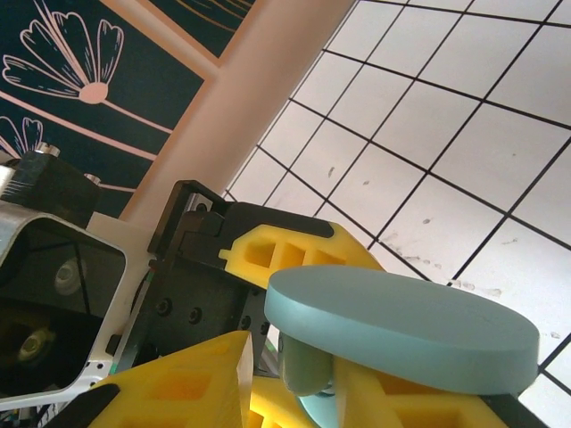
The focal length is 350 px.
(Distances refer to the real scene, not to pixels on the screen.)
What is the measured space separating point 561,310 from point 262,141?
1.590ft

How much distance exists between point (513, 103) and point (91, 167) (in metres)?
0.601

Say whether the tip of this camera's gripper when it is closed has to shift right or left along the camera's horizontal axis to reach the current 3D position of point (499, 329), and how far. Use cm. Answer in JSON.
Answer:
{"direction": "right", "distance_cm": 4.2}

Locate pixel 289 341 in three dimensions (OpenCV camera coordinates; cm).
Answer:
(0.1, 2.9, 8.1)

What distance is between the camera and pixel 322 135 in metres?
0.543

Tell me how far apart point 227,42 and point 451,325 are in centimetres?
62.8

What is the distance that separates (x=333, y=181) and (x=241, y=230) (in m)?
0.377

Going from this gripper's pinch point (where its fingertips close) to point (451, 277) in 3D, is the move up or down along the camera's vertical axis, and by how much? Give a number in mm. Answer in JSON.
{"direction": "down", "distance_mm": 28}

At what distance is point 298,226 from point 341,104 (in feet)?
1.490

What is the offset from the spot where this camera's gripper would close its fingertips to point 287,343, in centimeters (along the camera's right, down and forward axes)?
(-0.1, -0.5, -1.1)

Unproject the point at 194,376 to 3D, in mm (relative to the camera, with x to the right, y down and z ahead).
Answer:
(-18, 32, 71)

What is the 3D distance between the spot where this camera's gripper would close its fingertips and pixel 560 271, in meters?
0.324

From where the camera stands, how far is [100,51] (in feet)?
1.659

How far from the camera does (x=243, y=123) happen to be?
678mm

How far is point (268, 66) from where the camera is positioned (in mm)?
649

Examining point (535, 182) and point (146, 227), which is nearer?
point (535, 182)

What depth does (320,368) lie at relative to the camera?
3.27 inches

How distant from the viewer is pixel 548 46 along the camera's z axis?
1.228 feet

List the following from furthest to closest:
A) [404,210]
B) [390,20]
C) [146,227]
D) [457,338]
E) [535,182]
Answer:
[146,227] > [390,20] > [404,210] > [535,182] > [457,338]

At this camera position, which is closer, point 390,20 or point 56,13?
point 56,13

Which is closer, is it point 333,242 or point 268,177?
point 333,242

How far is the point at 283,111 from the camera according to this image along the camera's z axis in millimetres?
621

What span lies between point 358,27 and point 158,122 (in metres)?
0.368

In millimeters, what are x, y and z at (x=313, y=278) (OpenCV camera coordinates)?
(8, 16, 94)

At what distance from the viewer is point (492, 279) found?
1.114 ft

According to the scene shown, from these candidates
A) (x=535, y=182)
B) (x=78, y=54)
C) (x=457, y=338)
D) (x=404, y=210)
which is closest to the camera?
(x=457, y=338)

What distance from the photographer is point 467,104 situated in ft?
1.350
